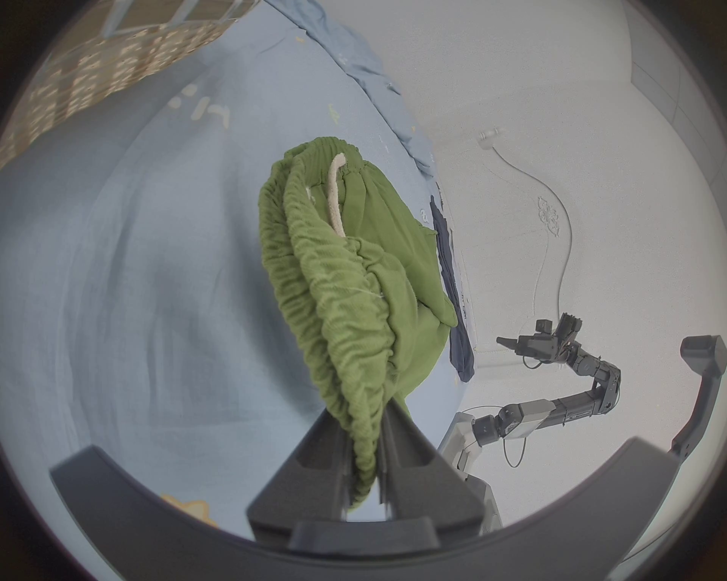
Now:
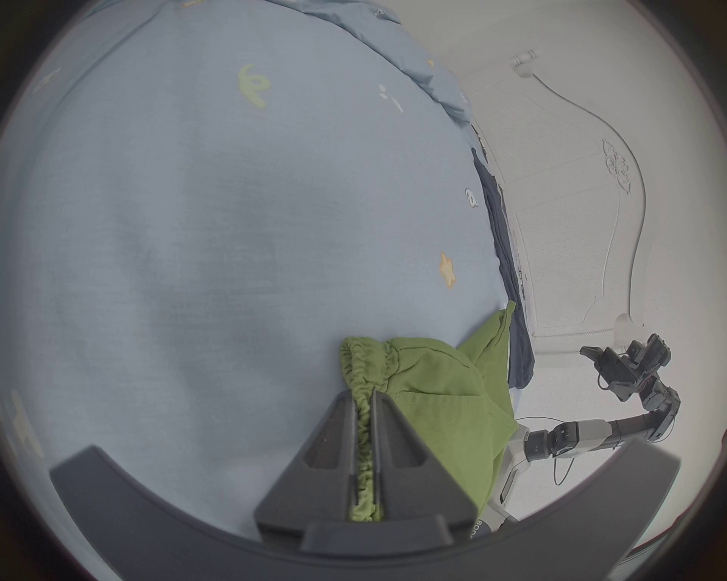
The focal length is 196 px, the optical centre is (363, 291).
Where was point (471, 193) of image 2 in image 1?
[423, 215]
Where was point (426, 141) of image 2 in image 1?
[399, 173]
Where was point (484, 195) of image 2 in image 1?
[434, 222]
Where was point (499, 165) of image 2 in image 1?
[452, 215]
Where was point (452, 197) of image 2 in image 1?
[409, 206]
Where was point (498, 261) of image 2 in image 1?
[440, 267]
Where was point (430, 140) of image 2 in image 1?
[401, 174]
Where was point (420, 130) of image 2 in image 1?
[396, 166]
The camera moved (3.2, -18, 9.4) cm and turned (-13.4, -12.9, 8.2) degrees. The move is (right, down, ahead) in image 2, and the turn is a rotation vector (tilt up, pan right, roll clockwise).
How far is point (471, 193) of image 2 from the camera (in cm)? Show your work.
Match in image 1: (423, 215)
Lens distortion: too large to triangulate
Estimated depth: about 34.0 cm
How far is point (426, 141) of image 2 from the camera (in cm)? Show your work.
Match in image 1: (399, 173)
Lens distortion: too large to triangulate
Estimated depth: about 24.1 cm
